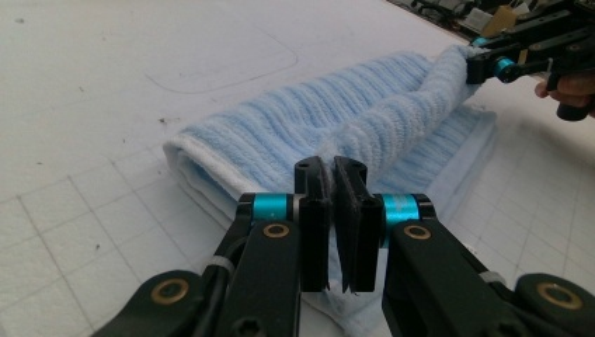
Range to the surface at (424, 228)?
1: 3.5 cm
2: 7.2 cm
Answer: 2: 7.2 cm
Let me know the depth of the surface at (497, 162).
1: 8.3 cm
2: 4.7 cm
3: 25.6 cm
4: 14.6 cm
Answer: 3: 25.6 cm
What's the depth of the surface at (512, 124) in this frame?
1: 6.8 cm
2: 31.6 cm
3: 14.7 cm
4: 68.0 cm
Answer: 2: 31.6 cm
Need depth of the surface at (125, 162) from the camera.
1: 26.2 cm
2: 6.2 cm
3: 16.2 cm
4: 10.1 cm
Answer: 3: 16.2 cm
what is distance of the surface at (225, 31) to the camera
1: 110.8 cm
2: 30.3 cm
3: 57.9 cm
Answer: 2: 30.3 cm
